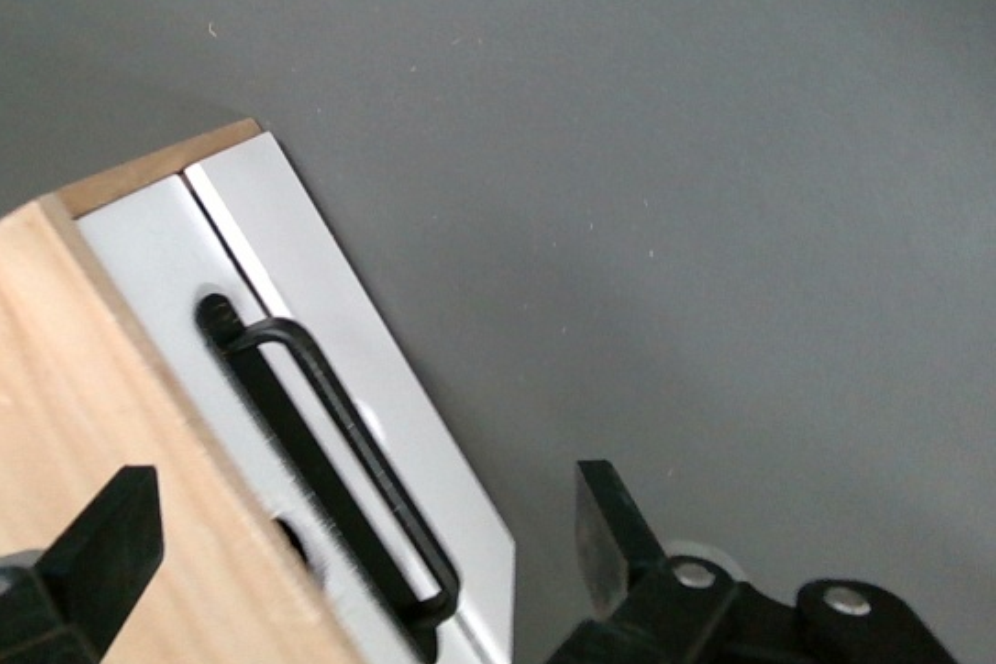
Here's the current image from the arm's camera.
Relative to the gripper, the handle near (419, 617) is on the right.
In the gripper's forward direction, the gap from the tips to the handle measures fifteen centimetres.
